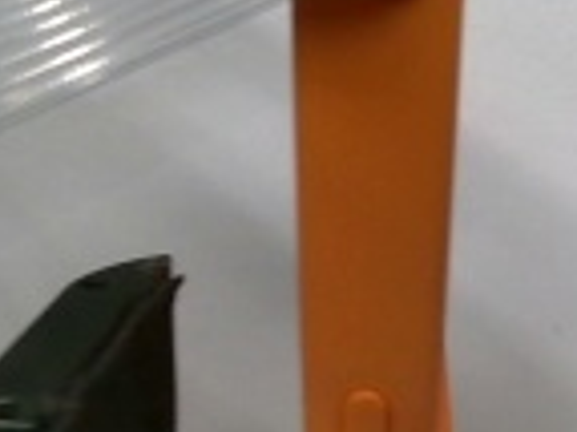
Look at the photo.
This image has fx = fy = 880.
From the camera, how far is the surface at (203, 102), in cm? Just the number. 26.9
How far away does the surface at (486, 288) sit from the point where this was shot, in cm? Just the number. 21.1
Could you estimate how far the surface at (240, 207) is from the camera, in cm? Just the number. 23.6
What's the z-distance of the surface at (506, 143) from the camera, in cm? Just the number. 25.0
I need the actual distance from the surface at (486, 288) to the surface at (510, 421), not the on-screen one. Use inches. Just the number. 1.5
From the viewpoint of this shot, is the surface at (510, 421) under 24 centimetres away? Yes
